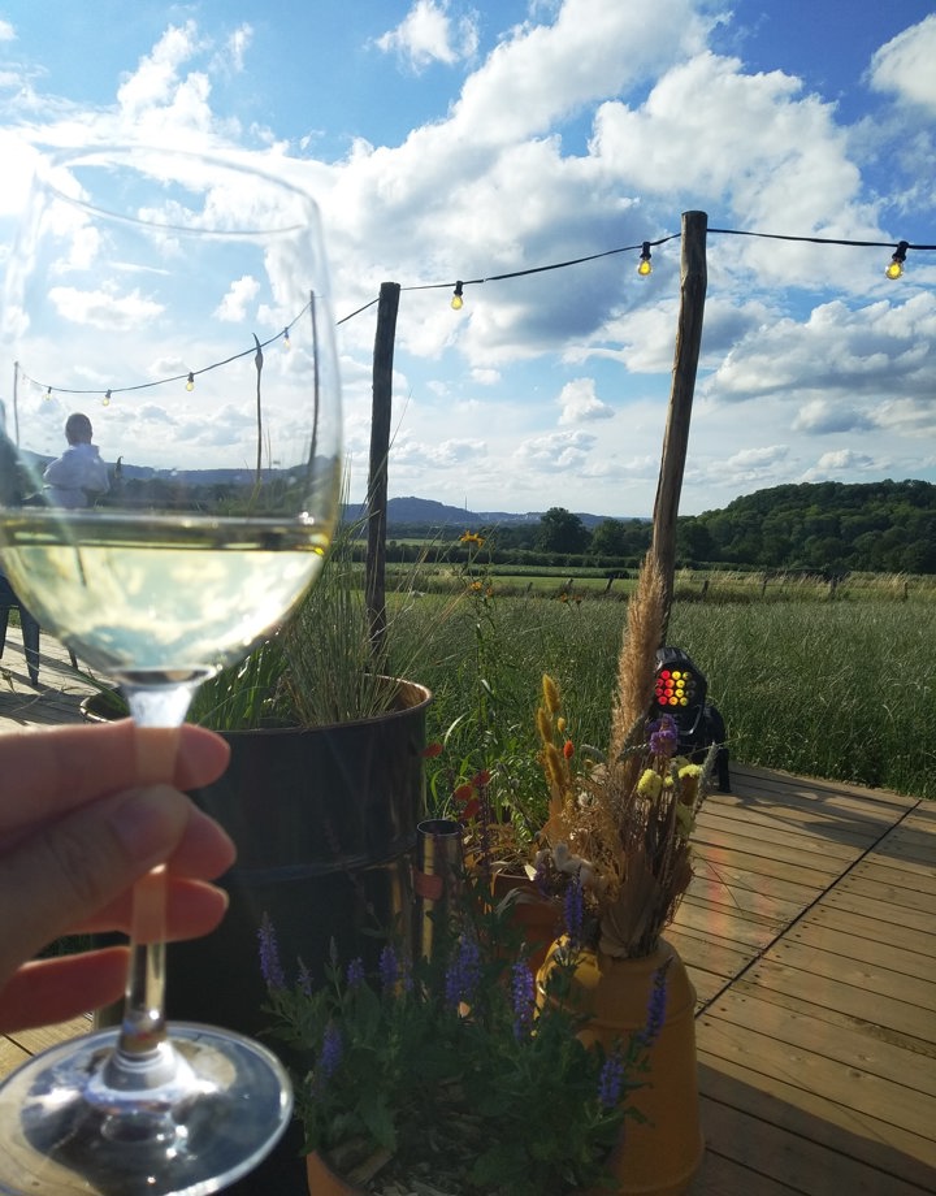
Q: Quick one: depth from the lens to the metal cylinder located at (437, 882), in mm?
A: 1836 millimeters
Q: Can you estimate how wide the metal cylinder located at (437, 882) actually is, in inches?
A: 2.9 inches
